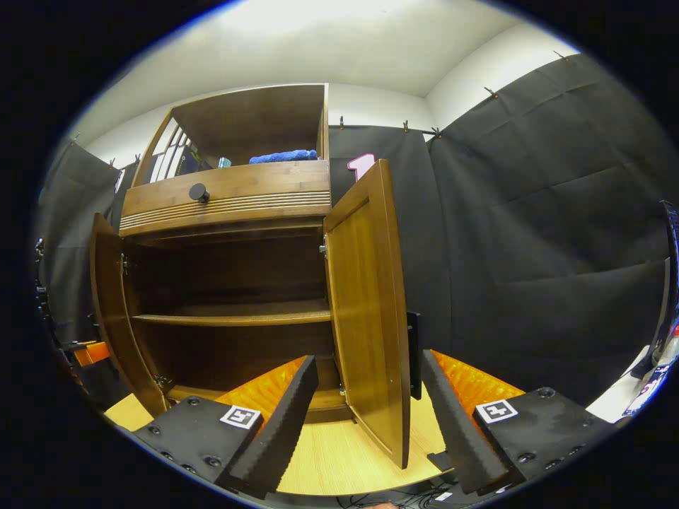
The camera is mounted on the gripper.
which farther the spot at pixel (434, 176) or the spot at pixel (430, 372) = The spot at pixel (434, 176).
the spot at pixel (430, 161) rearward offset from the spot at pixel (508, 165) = 42.2 cm.
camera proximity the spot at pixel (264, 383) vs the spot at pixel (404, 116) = The spot at pixel (264, 383).
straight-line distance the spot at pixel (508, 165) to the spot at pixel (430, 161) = 50.7 cm.
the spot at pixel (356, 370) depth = 34.9 cm.
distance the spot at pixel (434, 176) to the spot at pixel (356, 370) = 122.8 cm.
